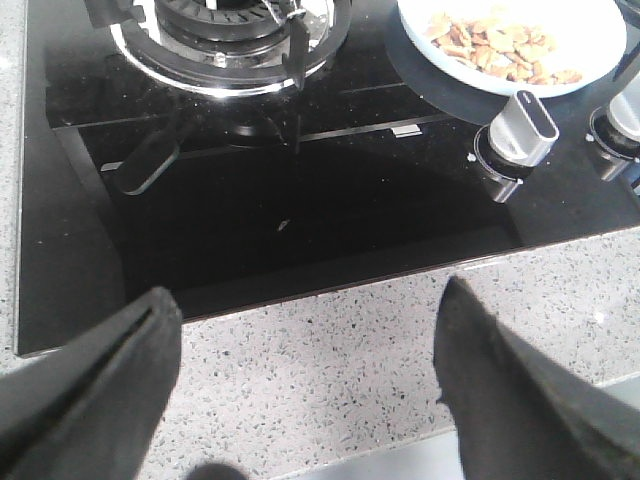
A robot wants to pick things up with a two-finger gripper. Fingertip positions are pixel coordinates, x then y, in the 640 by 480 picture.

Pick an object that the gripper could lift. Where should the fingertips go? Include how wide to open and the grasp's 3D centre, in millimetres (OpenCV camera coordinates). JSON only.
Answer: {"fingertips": [[483, 105], [547, 187]], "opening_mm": 75, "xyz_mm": [132, -50, 336]}

